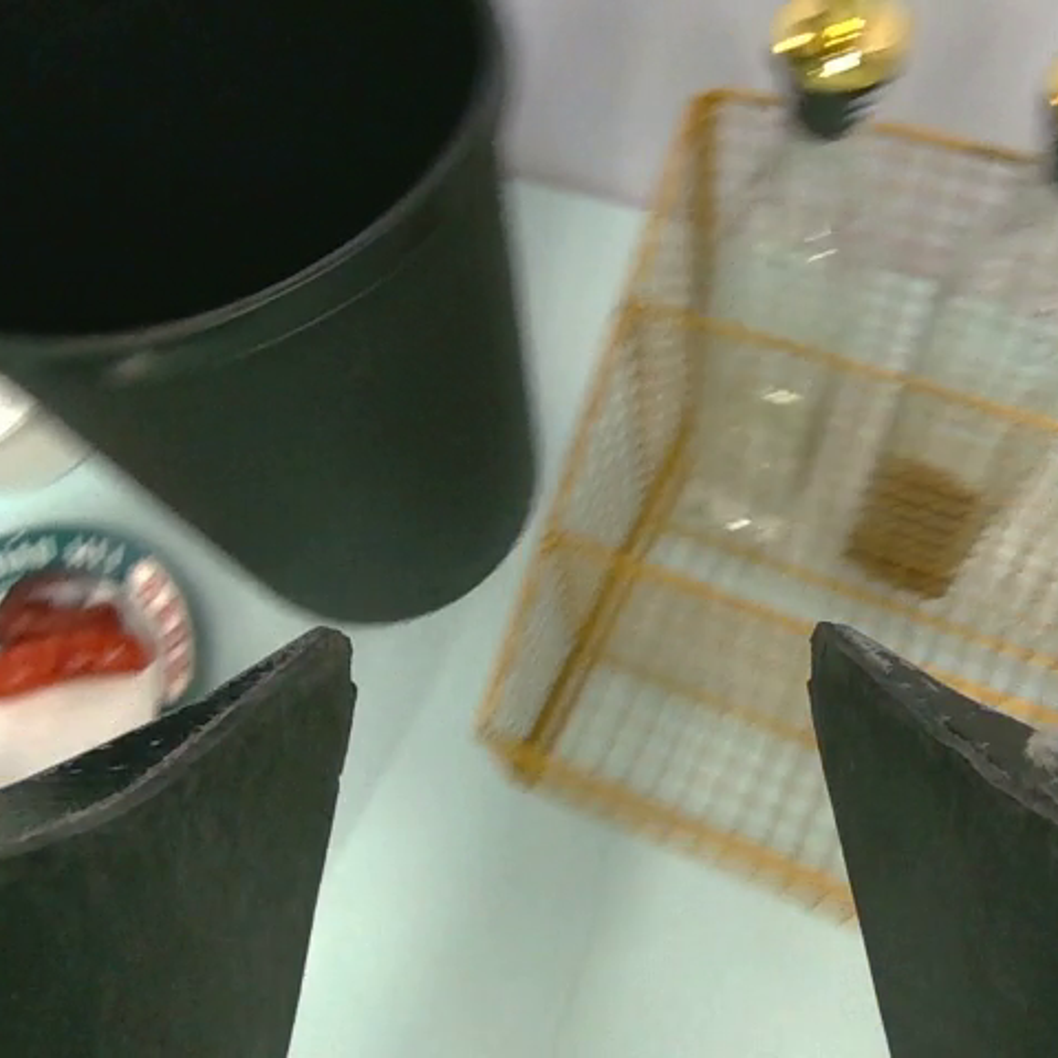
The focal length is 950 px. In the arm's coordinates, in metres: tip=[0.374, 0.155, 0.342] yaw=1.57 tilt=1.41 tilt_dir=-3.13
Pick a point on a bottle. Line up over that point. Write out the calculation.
Bottle: pixel (1006, 353)
Spot straight below the gripper: (657, 926)
Error right in the picture ≈ 0.127 m
Error up in the picture ≈ 0.143 m
Picture right, in the arm's axes = (cos(yaw), sin(yaw)) = (cos(1.57), sin(1.57)) = (0.001, 1.000)
Picture up, in the arm's axes = (-sin(yaw), cos(yaw)) = (-1.000, 0.001)
Move = error right × picture right + error up × picture up = 0.127 × (0.001, 1.000) + 0.143 × (-1.000, 0.001) = (-0.143, 0.127) m
Goal = tip + move = (0.374, 0.155) + (-0.143, 0.127) = (0.231, 0.282) m
Distance to move = √((-0.143)² + 0.127²) = 0.191 m
Lined up already (within 0.02 m)? 0.191 ≥ 0.02, so no
